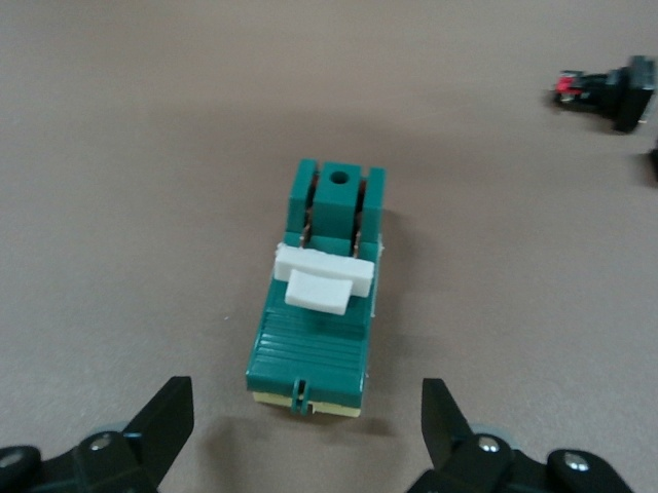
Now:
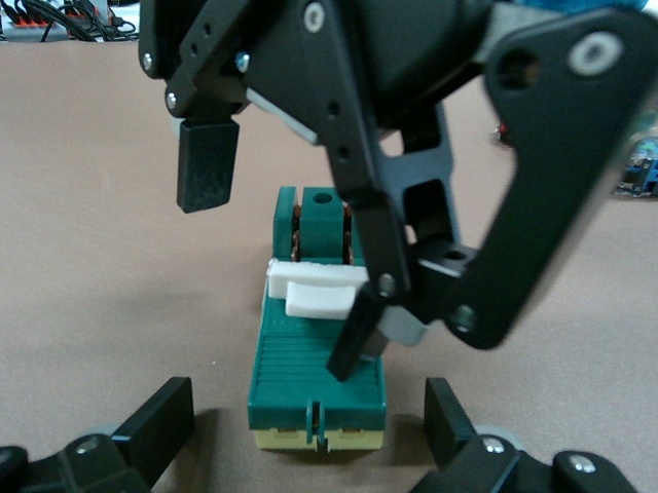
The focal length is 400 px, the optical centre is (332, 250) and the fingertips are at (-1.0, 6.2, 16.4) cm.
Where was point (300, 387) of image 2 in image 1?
[291, 364]
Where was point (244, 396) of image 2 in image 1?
[247, 357]
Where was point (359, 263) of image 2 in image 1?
[364, 249]
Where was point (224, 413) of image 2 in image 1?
[231, 365]
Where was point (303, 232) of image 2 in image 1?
[316, 212]
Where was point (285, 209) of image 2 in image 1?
[301, 185]
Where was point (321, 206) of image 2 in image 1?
[336, 187]
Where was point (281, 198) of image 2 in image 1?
[299, 173]
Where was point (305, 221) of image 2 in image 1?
[319, 202]
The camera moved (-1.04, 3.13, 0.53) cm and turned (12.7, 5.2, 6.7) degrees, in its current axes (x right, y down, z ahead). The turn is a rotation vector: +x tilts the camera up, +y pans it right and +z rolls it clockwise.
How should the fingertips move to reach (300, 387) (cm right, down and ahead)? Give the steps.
In image 1: (291, 364)
Lens distortion: small
Without the rotation = (291, 364) rotated by (-12.7, -5.2, -6.7) degrees = (269, 477)
Parallax in y = 477 - 387 = 90 px
Pixels from centre = 477 - 250 = 227 px
Depth = (focal length · move down - pixels from centre · move ahead) / parallax = (400 · 3.13 - 227 · 0.53) / 90 = (1252 - 120.31) / 90 = 1131.69 / 90 = 12.6 cm
Right of the camera = (x - centre x) · depth / focal length = (300 - 332) · 12.6 / 400 = -1.0 cm
Down from the camera = (y - centre y) · depth / focal length = (387 - 250) · 12.6 / 400 = 4.3 cm
From the fingertips = (right, down, depth) - fingertips = (-1.0, 4.3, 12.6) - (-1.0, 6.2, 16.4) = (0.0, -1.9, -3.8) cm
Between the fingers? no
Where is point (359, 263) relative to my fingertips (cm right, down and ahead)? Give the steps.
In image 1: (364, 249)
Lens distortion: small
Without the rotation = (364, 249) rotated by (-12.7, -5.2, -6.7) degrees = (333, 337)
Parallax in y = 337 - 263 = 74 px
Pixels from centre = 337 - 250 = 87 px
Depth = (focal length · move down - pixels from centre · move ahead) / parallax = (400 · 3.13 - 87 · 0.53) / 74 = (1252 - 46.11) / 74 = 1205.89 / 74 = 16.3 cm
Right of the camera = (x - centre x) · depth / focal length = (359 - 332) · 16.3 / 400 = 1.1 cm
Down from the camera = (y - centre y) · depth / focal length = (263 - 250) · 16.3 / 400 = 0.5 cm
From the fingertips = (right, down, depth) - fingertips = (1.1, 0.5, 16.3) - (-1.0, 6.2, 16.4) = (2.1, -5.7, -0.1) cm
Between the fingers? no
